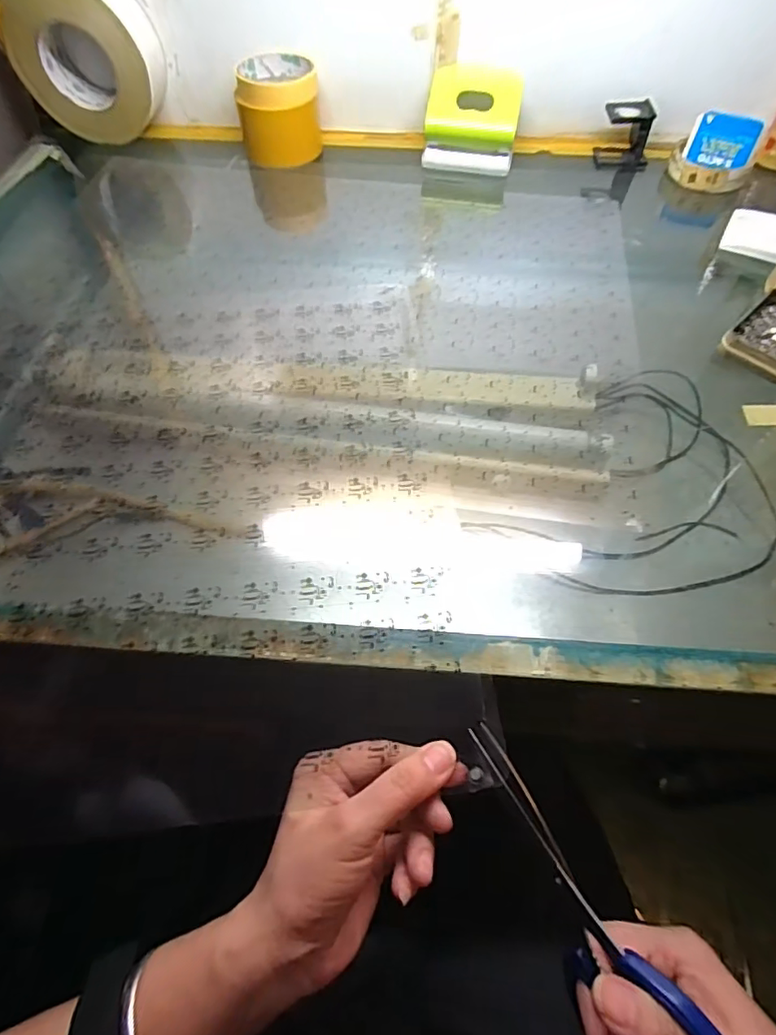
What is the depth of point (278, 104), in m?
0.535
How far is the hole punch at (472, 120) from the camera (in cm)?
56.6
